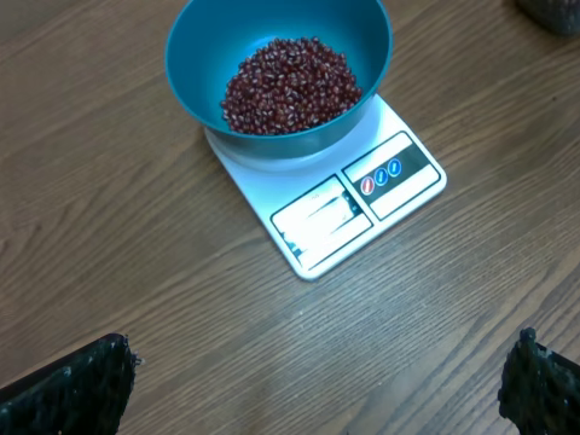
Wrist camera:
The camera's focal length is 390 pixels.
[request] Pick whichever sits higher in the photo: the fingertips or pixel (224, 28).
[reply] Pixel (224, 28) is higher in the photo.
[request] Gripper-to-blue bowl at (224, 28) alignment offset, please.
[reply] Depth aside, aligning with the blue bowl needs a move of 8.5 cm left and 7.1 cm up.
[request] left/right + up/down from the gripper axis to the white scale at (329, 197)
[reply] The alignment correction needed for the white scale at (329, 197) in the tool frame is 0.5 cm right and 5.7 cm down.
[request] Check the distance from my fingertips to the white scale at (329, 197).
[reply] Measured at the fingertips, my distance to the white scale is 23.9 cm.
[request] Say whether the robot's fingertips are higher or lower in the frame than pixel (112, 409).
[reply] In the frame, the robot's fingertips appear higher than pixel (112, 409).
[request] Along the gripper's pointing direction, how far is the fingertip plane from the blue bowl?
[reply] The blue bowl lies ahead of the gripper tips, along the gripper axis, by 30.1 cm.
